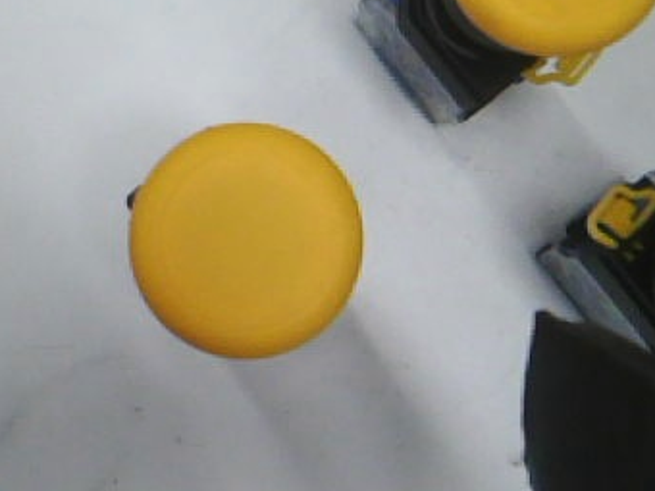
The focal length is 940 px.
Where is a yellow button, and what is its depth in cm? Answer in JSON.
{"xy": [243, 239], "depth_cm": 15.0}
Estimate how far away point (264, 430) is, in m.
0.221
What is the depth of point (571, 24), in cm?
15.7
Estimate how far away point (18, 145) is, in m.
0.227
